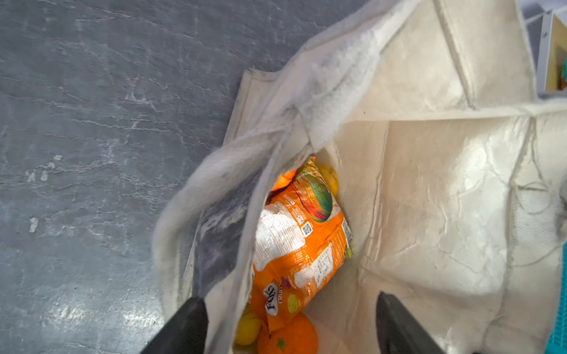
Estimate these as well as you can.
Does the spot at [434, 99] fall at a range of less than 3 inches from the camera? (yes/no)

no

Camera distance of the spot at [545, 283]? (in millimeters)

about 178 millimeters

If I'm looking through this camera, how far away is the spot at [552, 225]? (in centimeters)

about 16.7 centimeters

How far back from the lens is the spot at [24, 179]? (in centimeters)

about 27.3 centimeters

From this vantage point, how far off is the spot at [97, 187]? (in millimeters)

about 298 millimeters

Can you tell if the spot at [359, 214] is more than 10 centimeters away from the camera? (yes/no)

yes

